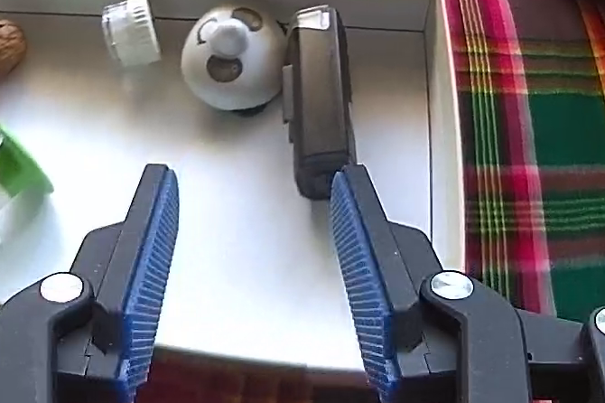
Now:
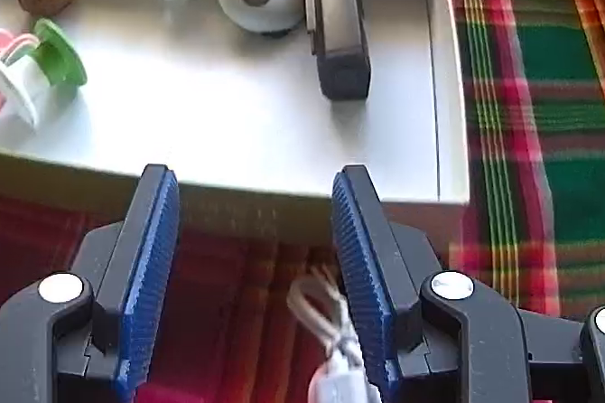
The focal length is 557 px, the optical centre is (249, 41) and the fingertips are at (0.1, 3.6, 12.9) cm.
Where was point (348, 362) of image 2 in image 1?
out of view
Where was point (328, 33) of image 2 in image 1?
[307, 124]
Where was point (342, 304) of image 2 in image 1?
out of view
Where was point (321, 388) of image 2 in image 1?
out of view
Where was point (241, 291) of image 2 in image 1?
out of view
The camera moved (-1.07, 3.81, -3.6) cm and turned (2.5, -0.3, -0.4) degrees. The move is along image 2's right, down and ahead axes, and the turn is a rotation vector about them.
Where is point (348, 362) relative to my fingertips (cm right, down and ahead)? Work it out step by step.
Match in image 1: out of view, so can't triangulate
Depth ≈ 12.4 cm
Right of the camera ≈ 2.5 cm
Down from the camera ≈ 8.2 cm
Offset = (right, down, depth) - fingertips = (2.5, 8.2, 12.4) - (0.1, 3.6, 12.9) = (2.4, 4.6, -0.5) cm
Is that point where the fingertips would close? no
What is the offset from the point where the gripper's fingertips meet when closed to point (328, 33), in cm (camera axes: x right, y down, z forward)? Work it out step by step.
Match in image 1: (307, 124)
Lens distortion: small
Corrected for the turn = (307, 124) rotated by (-2.5, 0.3, 0.4) degrees = (310, 149)
Parallax in y = 149 - 33 = 116 px
Pixels from centre = 149 - 41 = 108 px
Depth = (focal length * move down - pixels from centre * move ahead) / parallax = (557 * 3.81 - 108 * (-3.6)) / 116 = (2122.17 - (-388.8)) / 116 = 2510.97 / 116 = 21.6 cm
Right of the camera = (x - centre x) * depth / focal length = (328 - 249) * 21.6 / 557 = 3.1 cm
Down from the camera = (y - centre y) * depth / focal length = (33 - 41) * 21.6 / 557 = -0.3 cm
Offset = (right, down, depth) - fingertips = (3.1, -0.3, 21.6) - (0.1, 3.6, 12.9) = (3.0, -3.9, 8.7) cm
Is that point where the fingertips would close? no
